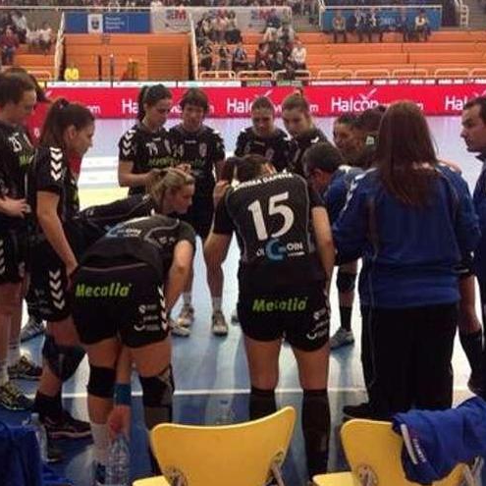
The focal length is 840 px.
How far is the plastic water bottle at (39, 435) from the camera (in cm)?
425.2
